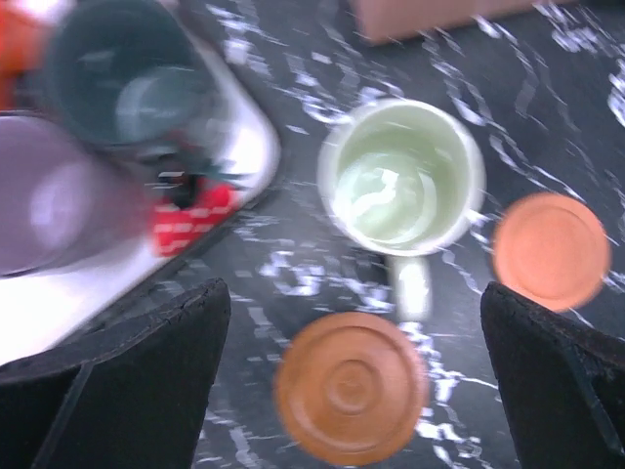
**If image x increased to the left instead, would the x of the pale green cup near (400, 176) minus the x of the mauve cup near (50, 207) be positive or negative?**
negative

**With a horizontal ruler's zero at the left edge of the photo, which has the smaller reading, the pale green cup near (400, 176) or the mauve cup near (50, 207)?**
the mauve cup

